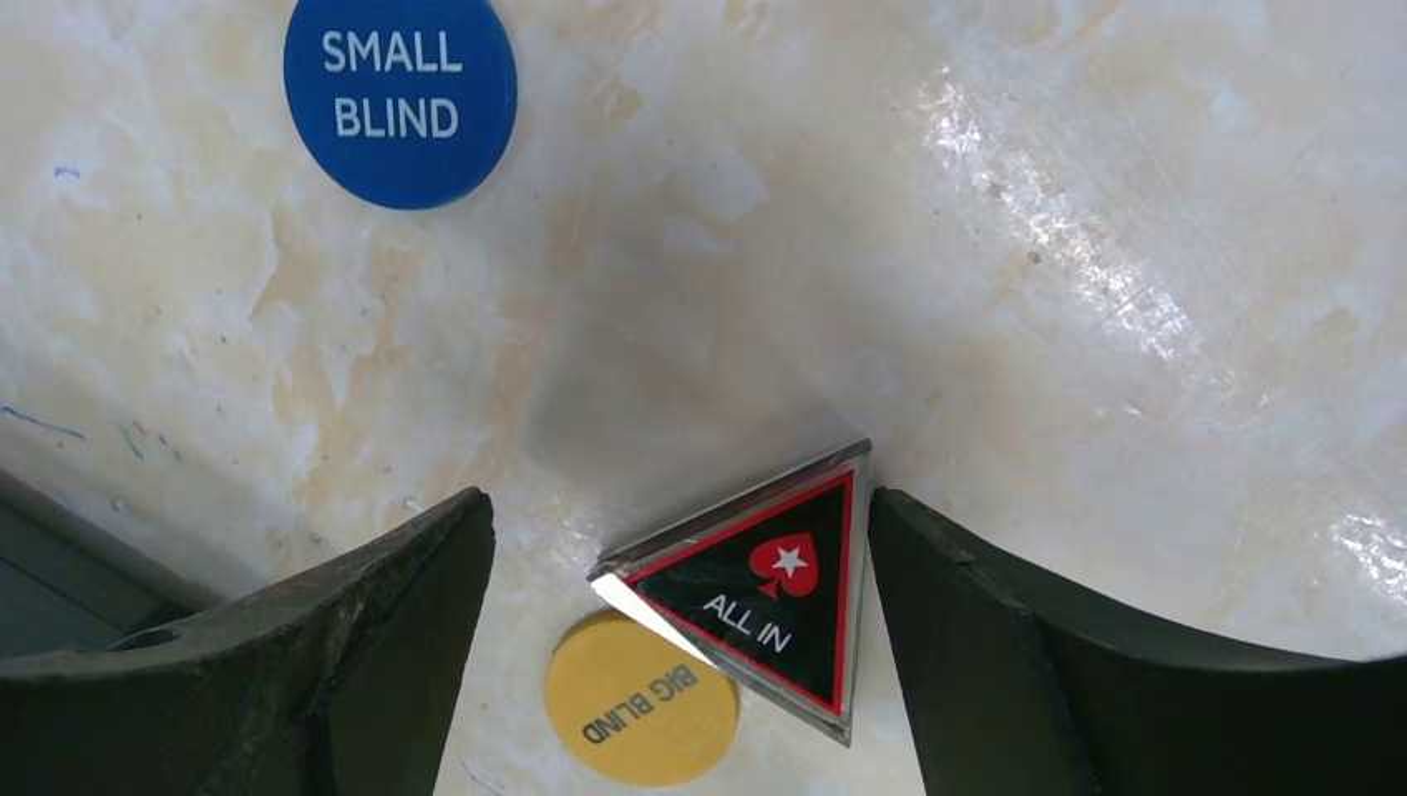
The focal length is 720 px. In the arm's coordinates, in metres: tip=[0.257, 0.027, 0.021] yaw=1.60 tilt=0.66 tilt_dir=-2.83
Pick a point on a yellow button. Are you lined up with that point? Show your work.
Yellow button: pixel (642, 703)
Where the gripper would land if it went straight down: (695, 486)
Offset right in the picture ~ -0.012 m
Offset up in the picture ~ -0.057 m
Picture right, in the arm's axes = (cos(yaw), sin(yaw)) = (cos(1.60), sin(1.60)) = (-0.029, 1.000)
Picture up, in the arm's axes = (-sin(yaw), cos(yaw)) = (-1.000, -0.029)
Move = offset right * picture right + offset up * picture up = -0.012 * (-0.029, 1.000) + (-0.057) * (-1.000, -0.029) = (0.057, -0.010) m
Target = tip + move = (0.257, 0.027) + (0.057, -0.010) = (0.314, 0.017) m
Distance to move = sqrt(0.057**2 + (-0.010)**2) = 0.058 m
Lined up (within 0.02 m)? 0.058 >= 0.02, so no
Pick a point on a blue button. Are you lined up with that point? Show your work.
Blue button: pixel (397, 65)
Where the gripper would land if it went straight down: (695, 486)
Offset right in the picture ~ -0.059 m
Offset up in the picture ~ 0.086 m
Picture right, in the arm's axes = (cos(yaw), sin(yaw)) = (cos(1.60), sin(1.60)) = (-0.029, 1.000)
Picture up, in the arm's axes = (-sin(yaw), cos(yaw)) = (-1.000, -0.029)
Move = offset right * picture right + offset up * picture up = -0.059 * (-0.029, 1.000) + 0.086 * (-1.000, -0.029) = (-0.084, -0.061) m
Target = tip + move = (0.257, 0.027) + (-0.084, -0.061) = (0.173, -0.034) m
Distance to move = sqrt((-0.084)**2 + (-0.061)**2) = 0.104 m
Lined up (within 0.02 m)? 0.104 >= 0.02, so no
